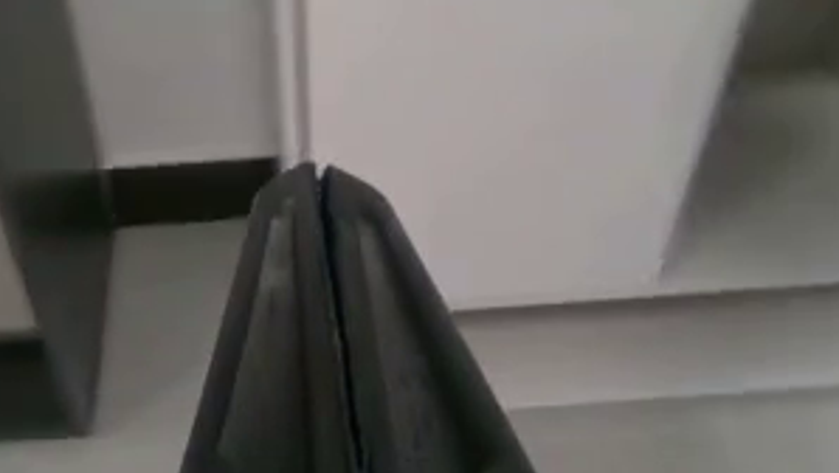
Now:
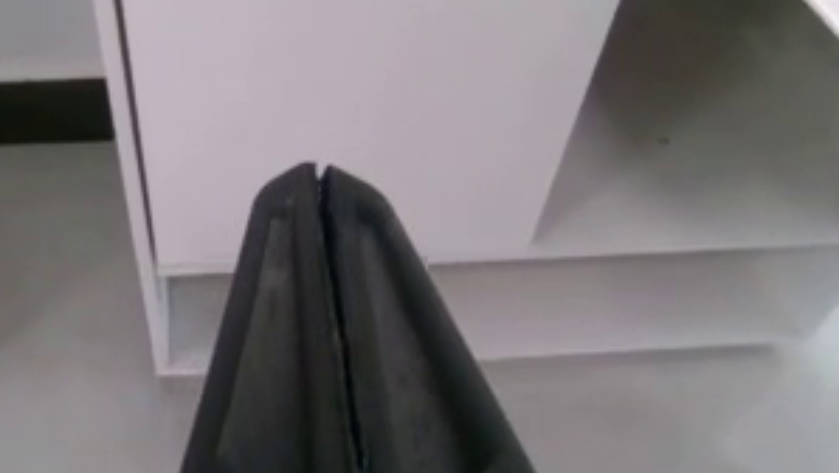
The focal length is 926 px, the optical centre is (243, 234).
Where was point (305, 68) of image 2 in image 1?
[454, 119]
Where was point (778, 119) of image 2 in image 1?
out of view
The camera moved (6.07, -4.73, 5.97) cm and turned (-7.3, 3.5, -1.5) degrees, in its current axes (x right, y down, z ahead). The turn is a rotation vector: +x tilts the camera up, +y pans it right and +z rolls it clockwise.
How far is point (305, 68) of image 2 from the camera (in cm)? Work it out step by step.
Match in image 1: (454, 119)
Lens distortion: small
Without the rotation = (454, 119) rotated by (7.3, -3.5, 1.5) degrees = (404, 4)
Disparity in x = 404 - 305 = 99 px
Pixels from centre = 404 - 243 = 161 px
Depth = (focal length * move right - pixels from centre * move ahead) / disparity = (926 * 6.07 - 161 * 5.97) / 99 = (5620.82 - 961.17) / 99 = 4659.65 / 99 = 47.1 cm
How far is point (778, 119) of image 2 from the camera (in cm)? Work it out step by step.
Match in image 1: out of view, so can't triangulate
Estimated depth: about 64.6 cm
